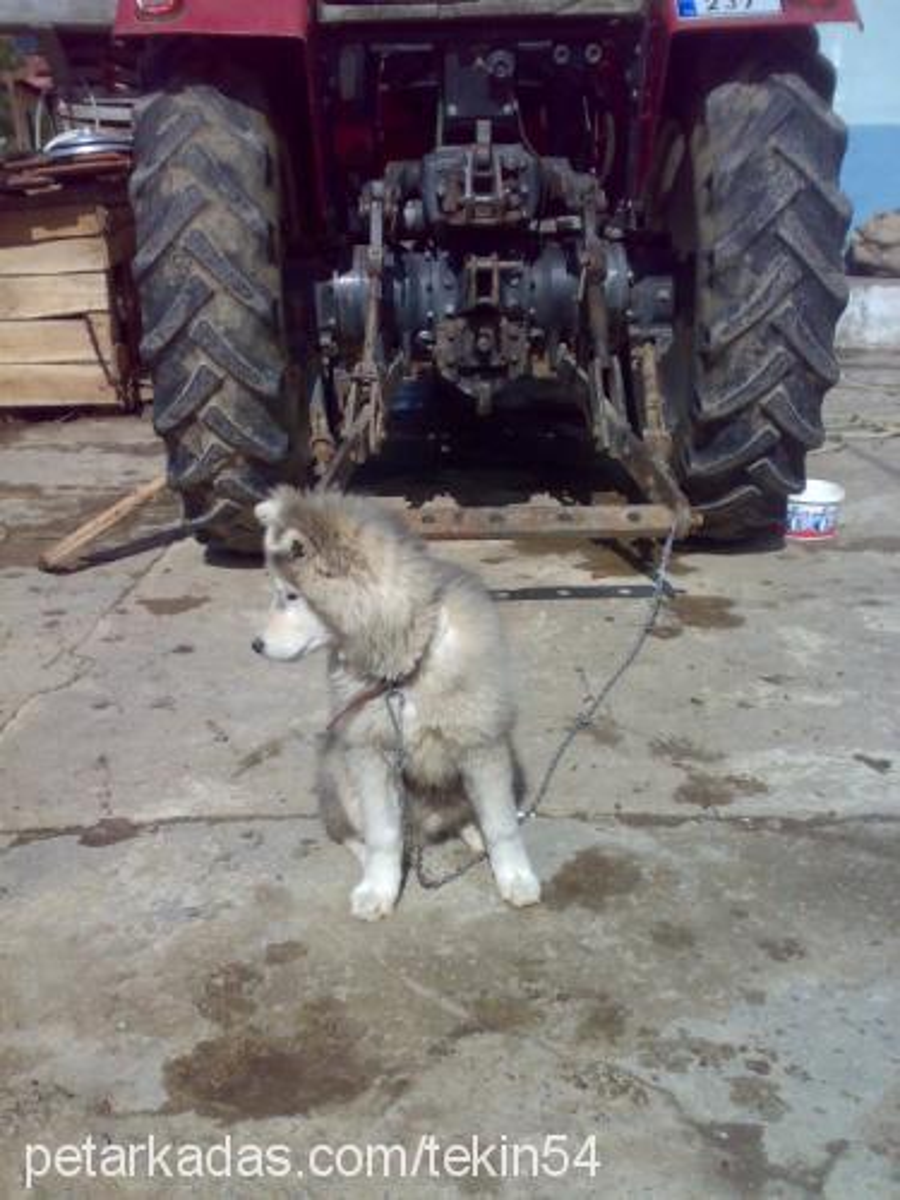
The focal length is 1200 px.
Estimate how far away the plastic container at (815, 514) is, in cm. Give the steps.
Edges: (815, 479), (815, 540)
Actual size ≈ 23.0 cm
Size in pixels = 540 - 479 = 61 px
Distance = focal length × actual size / size in pixels = 1200 × 23.0 / 61 = 452.5 cm
